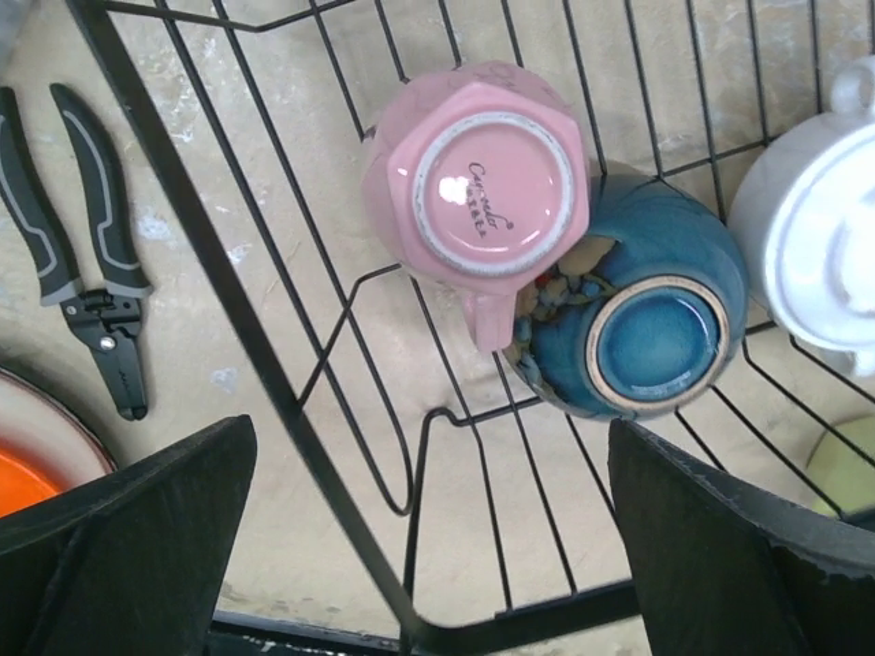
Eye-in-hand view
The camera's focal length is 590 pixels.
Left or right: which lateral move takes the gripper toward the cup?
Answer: right
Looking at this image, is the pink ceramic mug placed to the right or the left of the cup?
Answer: left
